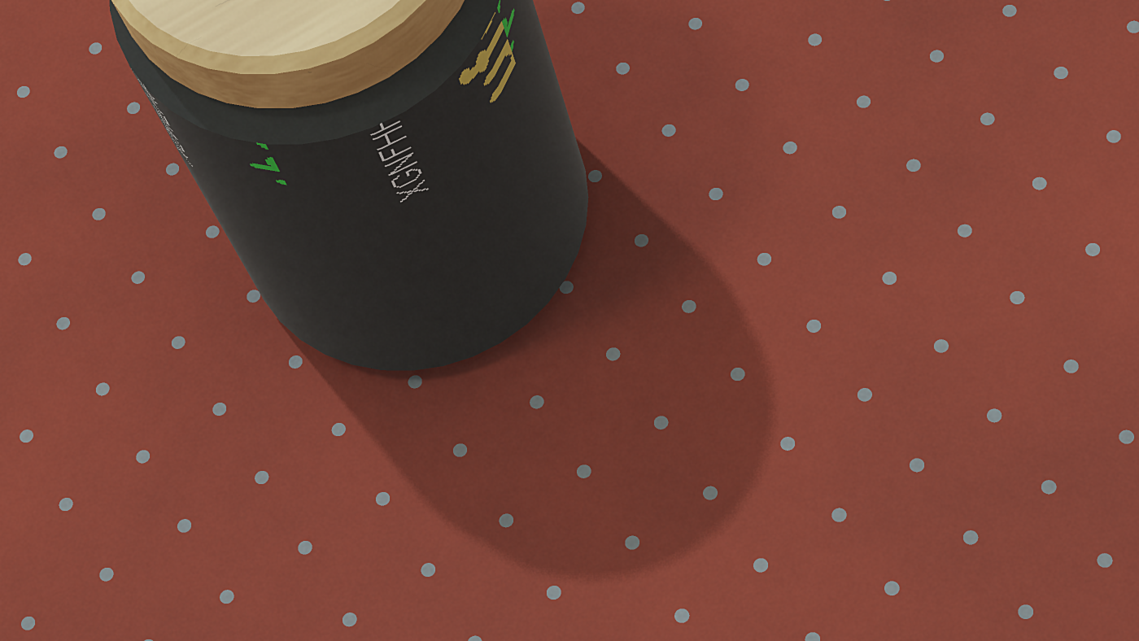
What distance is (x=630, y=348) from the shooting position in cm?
54.8

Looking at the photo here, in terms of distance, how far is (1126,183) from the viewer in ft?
1.796

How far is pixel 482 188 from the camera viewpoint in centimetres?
49.9

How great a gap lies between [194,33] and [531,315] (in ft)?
0.374

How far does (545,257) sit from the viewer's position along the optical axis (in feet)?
1.758

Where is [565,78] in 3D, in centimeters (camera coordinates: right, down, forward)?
(-0.1, -4.7, 57.4)

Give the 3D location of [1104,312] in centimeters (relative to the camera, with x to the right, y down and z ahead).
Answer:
(9.7, -0.1, 53.7)

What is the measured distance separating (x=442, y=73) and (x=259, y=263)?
7.1cm

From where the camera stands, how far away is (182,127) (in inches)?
18.72

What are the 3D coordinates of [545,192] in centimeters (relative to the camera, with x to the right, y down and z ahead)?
(-0.4, -2.3, 52.2)

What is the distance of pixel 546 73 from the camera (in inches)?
20.05

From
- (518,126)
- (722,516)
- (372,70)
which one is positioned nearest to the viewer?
(372,70)

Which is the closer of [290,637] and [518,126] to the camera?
[518,126]

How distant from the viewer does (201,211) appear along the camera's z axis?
57.3cm

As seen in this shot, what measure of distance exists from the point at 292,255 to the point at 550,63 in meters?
0.056

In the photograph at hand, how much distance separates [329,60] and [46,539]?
0.142 meters

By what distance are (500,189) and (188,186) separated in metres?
0.095

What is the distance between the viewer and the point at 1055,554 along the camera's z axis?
52.0 cm

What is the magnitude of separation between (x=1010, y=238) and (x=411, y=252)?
0.116 meters

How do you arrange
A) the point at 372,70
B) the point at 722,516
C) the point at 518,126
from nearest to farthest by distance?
the point at 372,70
the point at 518,126
the point at 722,516

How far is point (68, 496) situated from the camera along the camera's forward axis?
0.553 metres

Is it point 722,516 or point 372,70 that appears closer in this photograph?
point 372,70
